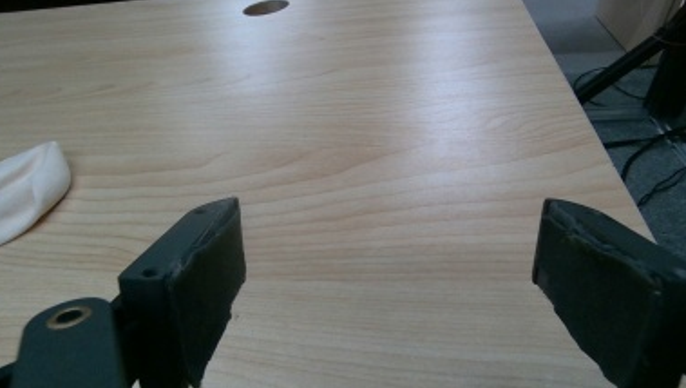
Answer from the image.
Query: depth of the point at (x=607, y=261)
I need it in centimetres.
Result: The point at (x=607, y=261) sits about 6.7 centimetres away.
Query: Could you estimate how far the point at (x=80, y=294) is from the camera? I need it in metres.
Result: That's 0.167 metres.
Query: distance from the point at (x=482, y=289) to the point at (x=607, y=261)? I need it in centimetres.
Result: It's about 7.6 centimetres.
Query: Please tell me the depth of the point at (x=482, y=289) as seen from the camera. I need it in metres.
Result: About 0.139 metres.
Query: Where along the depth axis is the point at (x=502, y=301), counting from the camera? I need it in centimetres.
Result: About 13.5 centimetres from the camera.
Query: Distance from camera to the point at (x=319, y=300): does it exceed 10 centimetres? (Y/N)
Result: Y
